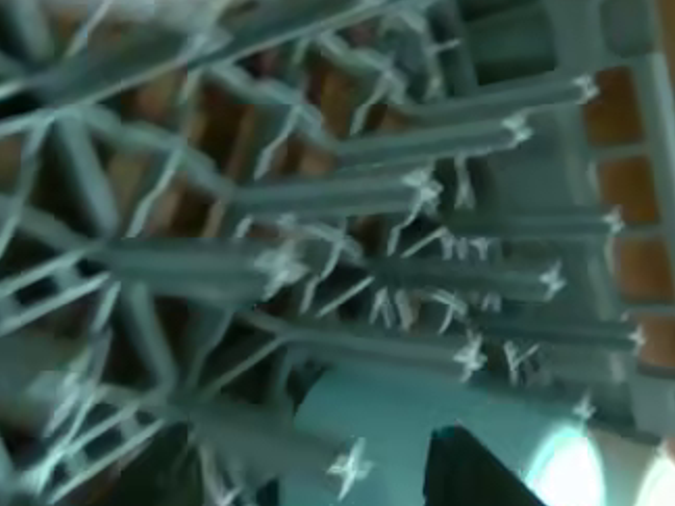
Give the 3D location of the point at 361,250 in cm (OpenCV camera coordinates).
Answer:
(1.0, -0.1, 28.1)

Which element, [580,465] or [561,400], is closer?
[580,465]

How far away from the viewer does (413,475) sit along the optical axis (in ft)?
0.717

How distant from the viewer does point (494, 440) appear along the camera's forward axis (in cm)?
21.1

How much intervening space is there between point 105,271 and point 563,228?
0.208 meters

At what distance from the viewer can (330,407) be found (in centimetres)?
24.4

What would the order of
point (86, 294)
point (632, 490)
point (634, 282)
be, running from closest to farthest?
point (86, 294)
point (632, 490)
point (634, 282)

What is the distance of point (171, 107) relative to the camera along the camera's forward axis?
0.727 feet

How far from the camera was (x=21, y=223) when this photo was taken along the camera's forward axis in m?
0.186

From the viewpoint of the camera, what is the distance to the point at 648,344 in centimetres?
34.1

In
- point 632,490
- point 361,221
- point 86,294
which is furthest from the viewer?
point 361,221

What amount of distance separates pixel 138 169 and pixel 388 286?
119 millimetres

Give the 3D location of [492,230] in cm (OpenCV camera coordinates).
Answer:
(7.4, -1.1, 32.6)

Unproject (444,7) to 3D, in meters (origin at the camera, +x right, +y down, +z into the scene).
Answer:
(0.051, -0.118, 0.318)

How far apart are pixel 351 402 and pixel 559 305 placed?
6.19 inches

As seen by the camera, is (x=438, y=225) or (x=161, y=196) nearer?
(x=161, y=196)

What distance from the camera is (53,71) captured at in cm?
19.1

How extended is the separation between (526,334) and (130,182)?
0.209 m

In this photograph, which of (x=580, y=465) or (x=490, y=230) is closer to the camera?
(x=580, y=465)

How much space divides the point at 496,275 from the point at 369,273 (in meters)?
0.052

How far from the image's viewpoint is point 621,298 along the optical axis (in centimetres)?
33.7

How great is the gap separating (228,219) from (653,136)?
7.75 inches

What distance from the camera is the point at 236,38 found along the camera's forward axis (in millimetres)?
230
